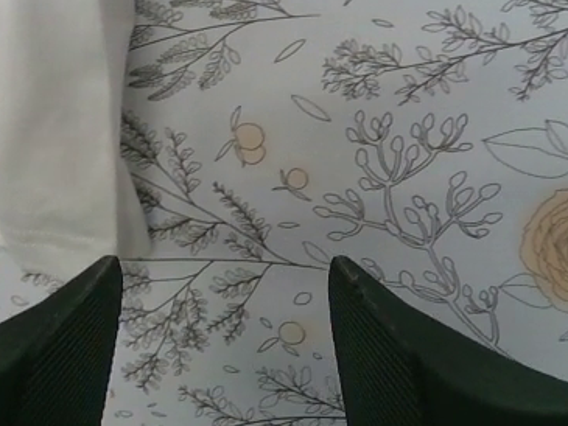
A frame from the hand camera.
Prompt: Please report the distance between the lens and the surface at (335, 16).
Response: 18.0 cm

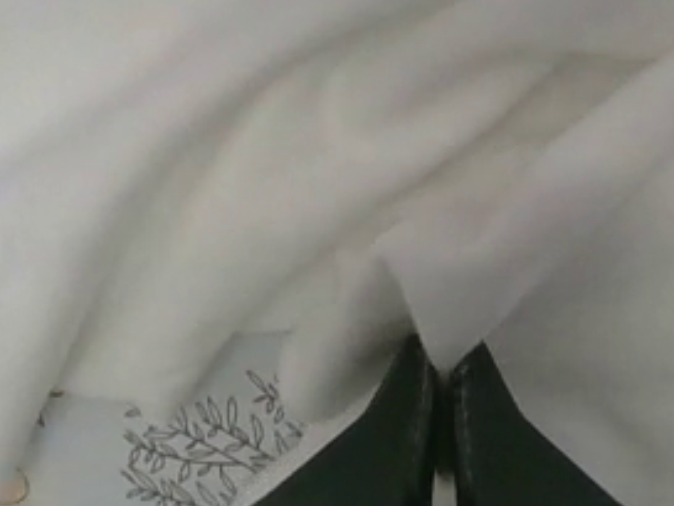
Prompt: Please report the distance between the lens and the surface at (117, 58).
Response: 17.4 cm

